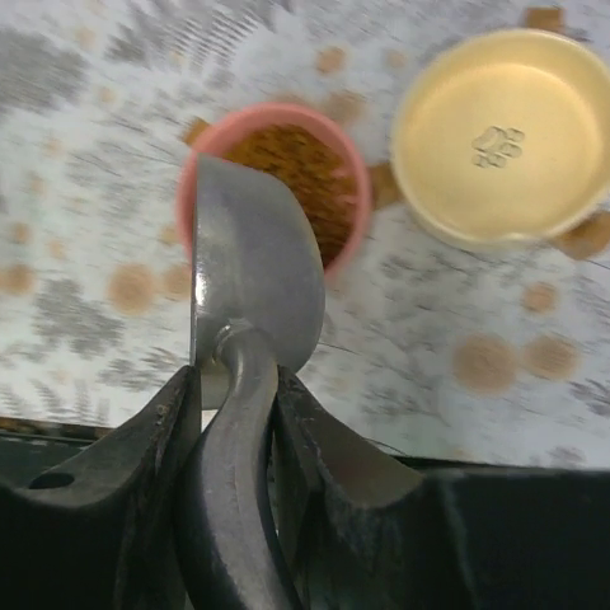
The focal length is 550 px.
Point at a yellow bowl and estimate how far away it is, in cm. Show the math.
Position in the image: (515, 136)
Opposite edges: (461, 44), (561, 232)
Size in the image = sqrt((561 - 461)^2 + (232 - 44)^2) = 213 px
Real size: about 12.7 cm
Distance from the camera = focal length * real size / size in the image = 550 * 12.7 / 213 = 32.8 cm
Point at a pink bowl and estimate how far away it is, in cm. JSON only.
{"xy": [264, 115], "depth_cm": 36.1}
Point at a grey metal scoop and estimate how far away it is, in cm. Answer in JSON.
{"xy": [261, 289], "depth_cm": 15.2}
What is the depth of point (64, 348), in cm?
44.7
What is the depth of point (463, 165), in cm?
34.7
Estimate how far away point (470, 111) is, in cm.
34.7
